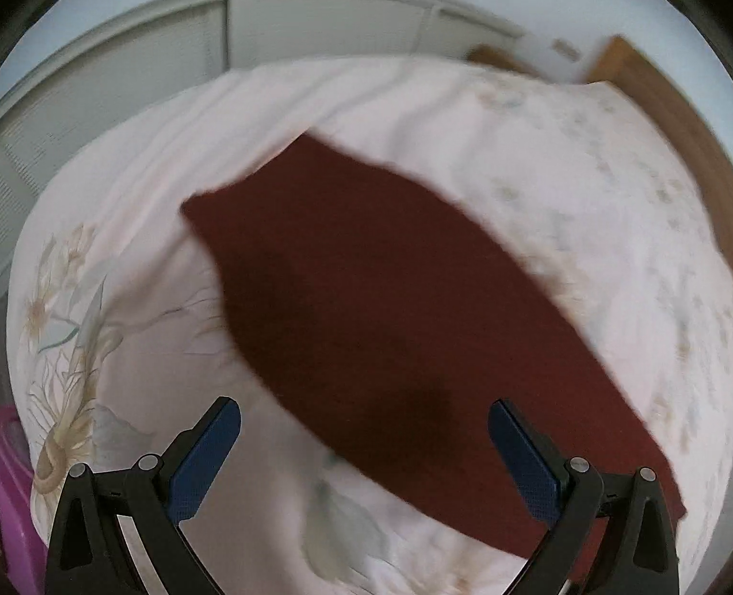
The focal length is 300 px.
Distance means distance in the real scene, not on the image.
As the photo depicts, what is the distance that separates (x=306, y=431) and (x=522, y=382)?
0.122 m

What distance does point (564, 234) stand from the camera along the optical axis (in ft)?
0.698

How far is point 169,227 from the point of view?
0.500ft

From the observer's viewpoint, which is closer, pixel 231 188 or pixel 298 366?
pixel 298 366

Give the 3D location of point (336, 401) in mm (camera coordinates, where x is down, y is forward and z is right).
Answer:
(49, 132, -14)

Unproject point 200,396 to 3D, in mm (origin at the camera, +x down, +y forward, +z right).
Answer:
(50, 128, -85)

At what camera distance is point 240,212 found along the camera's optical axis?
0.529 ft

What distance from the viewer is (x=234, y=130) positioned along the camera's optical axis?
0.183 m

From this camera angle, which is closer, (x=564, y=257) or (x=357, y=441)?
(x=357, y=441)

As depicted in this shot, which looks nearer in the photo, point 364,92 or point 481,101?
point 364,92

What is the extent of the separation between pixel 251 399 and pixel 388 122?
0.731 ft

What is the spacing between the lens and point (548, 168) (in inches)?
9.82

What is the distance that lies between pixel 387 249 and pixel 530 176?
0.180 m

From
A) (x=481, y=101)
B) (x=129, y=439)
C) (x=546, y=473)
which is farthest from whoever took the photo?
(x=481, y=101)

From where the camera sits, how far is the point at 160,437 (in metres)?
0.115

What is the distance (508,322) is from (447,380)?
2.11 inches

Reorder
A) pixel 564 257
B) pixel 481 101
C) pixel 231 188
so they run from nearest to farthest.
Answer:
pixel 231 188
pixel 564 257
pixel 481 101

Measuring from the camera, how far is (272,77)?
8.42 inches

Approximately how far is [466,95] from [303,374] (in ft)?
1.072

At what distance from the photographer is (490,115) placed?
25.5 centimetres

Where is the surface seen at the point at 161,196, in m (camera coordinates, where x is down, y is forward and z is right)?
(-0.071, 0.157, -0.139)

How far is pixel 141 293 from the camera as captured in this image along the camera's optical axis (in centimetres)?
13.7

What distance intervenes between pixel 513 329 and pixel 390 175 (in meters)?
0.127
